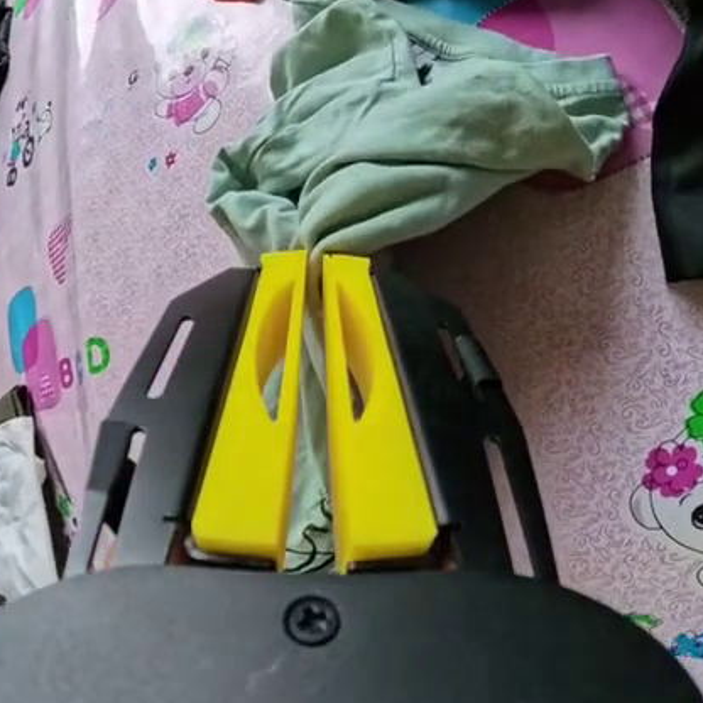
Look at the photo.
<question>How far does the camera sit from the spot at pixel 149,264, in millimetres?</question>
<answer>542 millimetres</answer>
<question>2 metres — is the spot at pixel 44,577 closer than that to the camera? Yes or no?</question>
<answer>yes</answer>
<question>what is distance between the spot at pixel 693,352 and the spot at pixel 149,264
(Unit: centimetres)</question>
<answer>55.9 centimetres</answer>
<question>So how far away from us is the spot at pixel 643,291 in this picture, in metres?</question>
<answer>0.285 metres</answer>
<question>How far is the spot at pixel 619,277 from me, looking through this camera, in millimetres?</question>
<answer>293 millimetres</answer>
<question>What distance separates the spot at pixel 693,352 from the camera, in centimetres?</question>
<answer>27.2 centimetres</answer>
